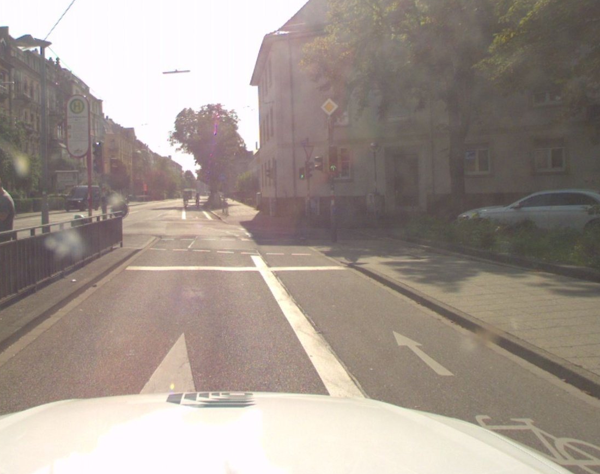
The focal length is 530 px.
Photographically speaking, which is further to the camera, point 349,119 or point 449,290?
point 349,119

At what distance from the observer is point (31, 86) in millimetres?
59200

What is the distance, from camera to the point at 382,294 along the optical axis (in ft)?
28.6

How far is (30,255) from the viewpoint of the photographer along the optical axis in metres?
7.06

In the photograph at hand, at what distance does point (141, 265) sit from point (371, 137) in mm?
20030

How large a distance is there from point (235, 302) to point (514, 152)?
22526mm

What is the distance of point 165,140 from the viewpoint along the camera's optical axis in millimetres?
65655

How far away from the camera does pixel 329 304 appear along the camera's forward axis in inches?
306

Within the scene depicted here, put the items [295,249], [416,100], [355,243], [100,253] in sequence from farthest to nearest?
[416,100], [355,243], [295,249], [100,253]

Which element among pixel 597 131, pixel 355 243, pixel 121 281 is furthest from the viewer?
pixel 597 131

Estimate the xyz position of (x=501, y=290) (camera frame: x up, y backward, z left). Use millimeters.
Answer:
(-709, -8116, -2721)

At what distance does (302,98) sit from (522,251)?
817 inches

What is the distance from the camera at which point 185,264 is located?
11.6m

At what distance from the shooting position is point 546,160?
88.2ft

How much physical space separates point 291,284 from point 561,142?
20.9m

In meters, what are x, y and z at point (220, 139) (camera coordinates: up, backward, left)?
(10.79, -58.42, 8.98)

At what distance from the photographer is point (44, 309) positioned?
21.0 feet

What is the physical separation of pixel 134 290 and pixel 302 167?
18.1 m

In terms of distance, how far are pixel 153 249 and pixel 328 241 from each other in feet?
19.2

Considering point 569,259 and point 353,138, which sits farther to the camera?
point 353,138

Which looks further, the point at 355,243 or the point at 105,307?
the point at 355,243

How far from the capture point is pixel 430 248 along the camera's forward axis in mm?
14046

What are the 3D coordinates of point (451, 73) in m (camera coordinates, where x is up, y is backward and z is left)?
(6.87, -23.47, -6.24)
